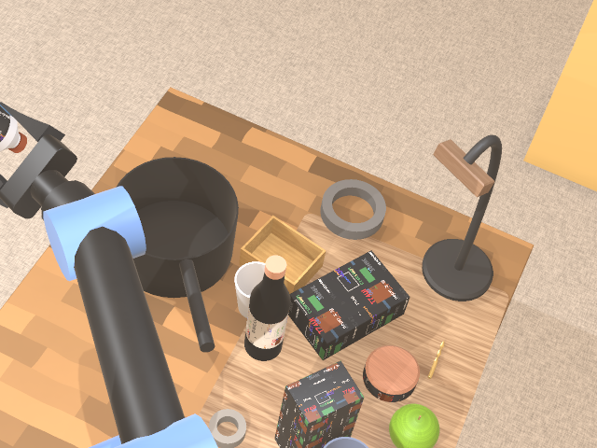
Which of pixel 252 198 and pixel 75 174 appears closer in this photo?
pixel 252 198

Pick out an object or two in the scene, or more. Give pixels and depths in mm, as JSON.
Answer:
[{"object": "pot", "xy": [182, 227], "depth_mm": 1820}, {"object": "can", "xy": [391, 373], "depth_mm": 1664}]

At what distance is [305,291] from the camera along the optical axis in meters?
1.709

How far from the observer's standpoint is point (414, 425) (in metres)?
1.582

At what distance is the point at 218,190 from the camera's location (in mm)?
1784

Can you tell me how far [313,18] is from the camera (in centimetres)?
323.2

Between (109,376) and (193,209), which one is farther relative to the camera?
(193,209)

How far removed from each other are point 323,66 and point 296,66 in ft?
0.257

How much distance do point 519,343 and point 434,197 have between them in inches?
18.32

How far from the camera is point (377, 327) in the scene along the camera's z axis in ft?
5.704

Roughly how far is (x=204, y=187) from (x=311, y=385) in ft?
1.510

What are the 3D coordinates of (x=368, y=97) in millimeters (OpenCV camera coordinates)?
(199, -357, 3071)

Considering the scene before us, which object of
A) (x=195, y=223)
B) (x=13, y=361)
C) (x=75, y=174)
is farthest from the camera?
(x=75, y=174)

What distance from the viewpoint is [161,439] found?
3.603 ft

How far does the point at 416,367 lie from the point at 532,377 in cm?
101.3

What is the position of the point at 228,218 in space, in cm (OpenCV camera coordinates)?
(-11.7, -0.9, 180.0)

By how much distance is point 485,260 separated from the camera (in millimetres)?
1826

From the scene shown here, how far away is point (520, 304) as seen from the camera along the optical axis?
272.1 centimetres
